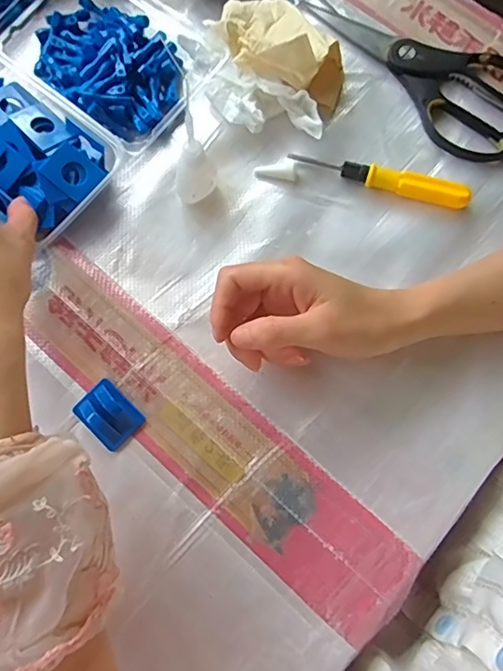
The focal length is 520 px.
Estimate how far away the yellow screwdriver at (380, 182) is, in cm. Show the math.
Edge pixels: (288, 157), (472, 198)
True span across the line of sight ≈ 14.9 cm
Span in the image = sqrt((472 - 288)^2 + (198 - 157)^2) = 189 px
Depth = focal length * true span / span in the image = 520 * 14.9 / 189 = 41.0 cm
